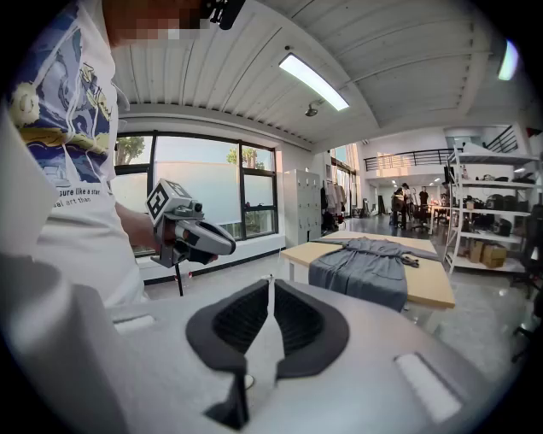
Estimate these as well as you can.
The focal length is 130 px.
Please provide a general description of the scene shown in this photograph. The photograph shows a bright indoor workspace, viewed through a wide-angle lens with black gripper fingers in the foreground. A person in a white printed shirt stands on the left holding a handheld device, and a grey cloth is draped over a table near the centre. Windows, lockers, storage shelves and other people are visible in the background.
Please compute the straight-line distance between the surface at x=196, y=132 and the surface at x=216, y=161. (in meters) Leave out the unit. 0.68
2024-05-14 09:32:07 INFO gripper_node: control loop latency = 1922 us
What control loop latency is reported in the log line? The reported control loop latency is 1922 us.
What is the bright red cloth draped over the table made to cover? The cloth draped over the table is grey rather than bright red, and it covers part of the tabletop.
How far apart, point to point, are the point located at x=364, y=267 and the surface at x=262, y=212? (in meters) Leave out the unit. 2.63
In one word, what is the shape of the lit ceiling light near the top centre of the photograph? Rectangular
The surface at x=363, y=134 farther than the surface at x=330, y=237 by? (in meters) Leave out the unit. 1.05
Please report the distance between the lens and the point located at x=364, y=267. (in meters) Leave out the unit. 0.56
